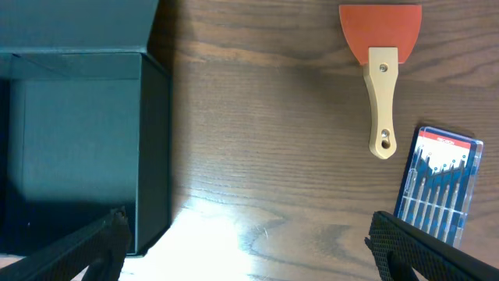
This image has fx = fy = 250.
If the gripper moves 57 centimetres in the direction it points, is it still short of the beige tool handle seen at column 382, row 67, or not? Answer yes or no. no
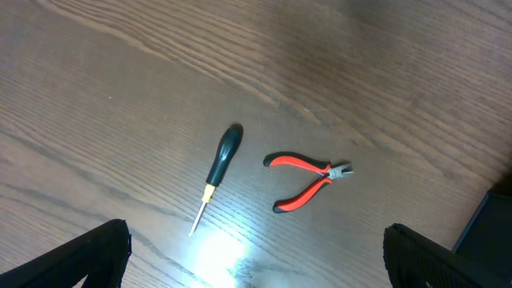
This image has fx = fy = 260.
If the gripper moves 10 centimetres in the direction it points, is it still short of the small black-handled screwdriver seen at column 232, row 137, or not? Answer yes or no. yes
